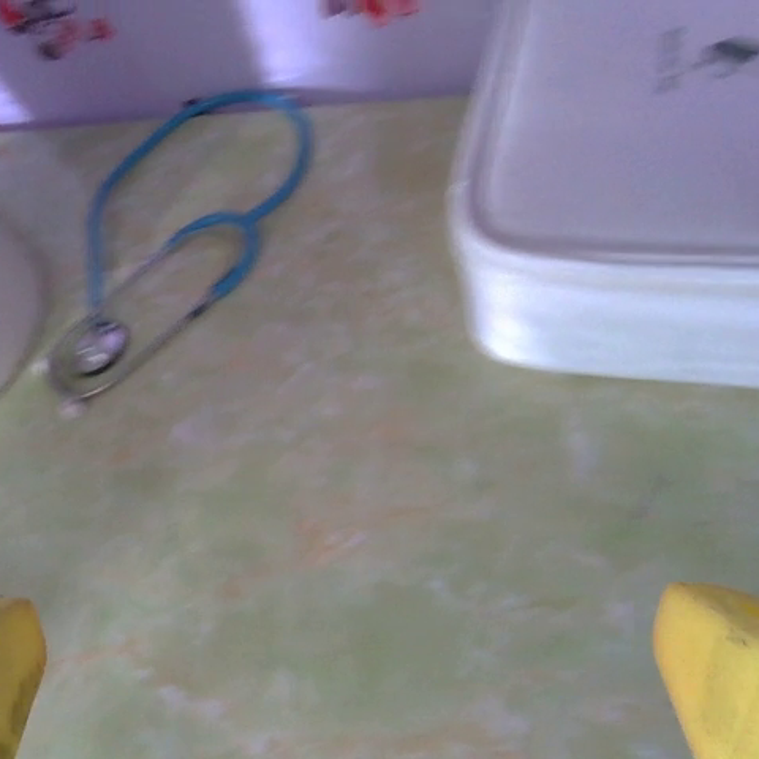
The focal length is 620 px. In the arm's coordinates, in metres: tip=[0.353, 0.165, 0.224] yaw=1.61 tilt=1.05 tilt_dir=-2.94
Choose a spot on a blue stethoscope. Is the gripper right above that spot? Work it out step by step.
Blue stethoscope: at (89, 362)
Where the gripper would land: (485, 729)
Gap right in the image ≈ -0.239 m
Gap up in the image ≈ 0.237 m
Image right, in the arm's axes = (cos(yaw), sin(yaw)) = (cos(1.61), sin(1.61)) = (-0.039, 0.999)
Image up, in the arm's axes = (-sin(yaw), cos(yaw)) = (-0.999, -0.039)
Move = gap right × image right + gap up × image up = -0.239 × (-0.039, 0.999) + 0.237 × (-0.999, -0.039) = (-0.227, -0.248) m
Goal = tip + move = (0.353, 0.165) + (-0.227, -0.248) = (0.126, -0.083) m
Length of the move = √((-0.227)² + (-0.248)²) = 0.336 m
Lined up (within 0.02 m)? 0.336 ≥ 0.02, so no
